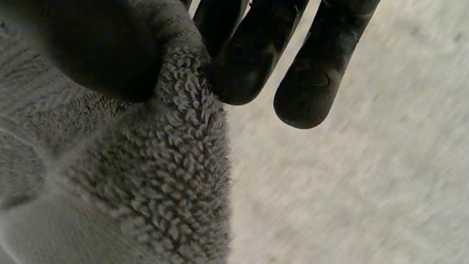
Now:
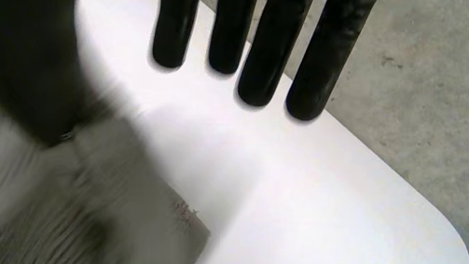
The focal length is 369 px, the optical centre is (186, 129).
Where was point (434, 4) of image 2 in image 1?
[299, 225]
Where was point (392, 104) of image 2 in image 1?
out of view
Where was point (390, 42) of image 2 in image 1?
[274, 247]
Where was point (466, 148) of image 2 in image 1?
out of view
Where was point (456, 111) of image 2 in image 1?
out of view
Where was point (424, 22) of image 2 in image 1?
[295, 237]
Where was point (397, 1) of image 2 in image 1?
[277, 220]
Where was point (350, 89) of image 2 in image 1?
out of view
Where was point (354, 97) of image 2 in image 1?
out of view
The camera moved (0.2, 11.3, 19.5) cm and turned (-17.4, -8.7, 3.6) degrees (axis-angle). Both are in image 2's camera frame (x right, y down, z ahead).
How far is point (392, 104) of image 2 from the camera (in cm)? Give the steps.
Same point in image 1: out of view, so can't triangulate
Depth ≈ 50.8 cm
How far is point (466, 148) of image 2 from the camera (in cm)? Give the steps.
Same point in image 1: out of view, so can't triangulate
Depth ≈ 48.1 cm
